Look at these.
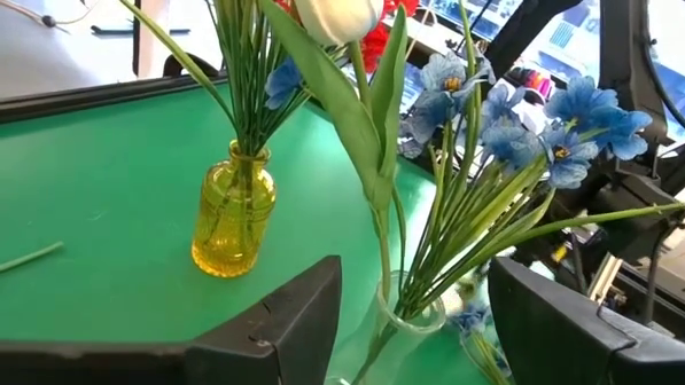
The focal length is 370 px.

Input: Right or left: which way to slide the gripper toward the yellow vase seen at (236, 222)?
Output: Left
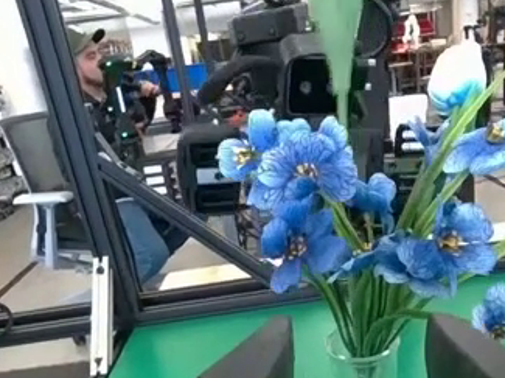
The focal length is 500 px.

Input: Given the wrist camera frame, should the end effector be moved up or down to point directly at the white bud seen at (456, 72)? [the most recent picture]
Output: Up
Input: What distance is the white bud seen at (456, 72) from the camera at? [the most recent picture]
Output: 299 mm
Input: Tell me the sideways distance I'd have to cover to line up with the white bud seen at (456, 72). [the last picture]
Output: Right 79 mm
